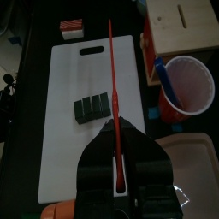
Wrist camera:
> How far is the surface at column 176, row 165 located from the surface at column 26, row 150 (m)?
0.38 meters
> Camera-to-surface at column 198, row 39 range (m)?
0.29 meters
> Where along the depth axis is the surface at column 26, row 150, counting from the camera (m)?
0.35 meters
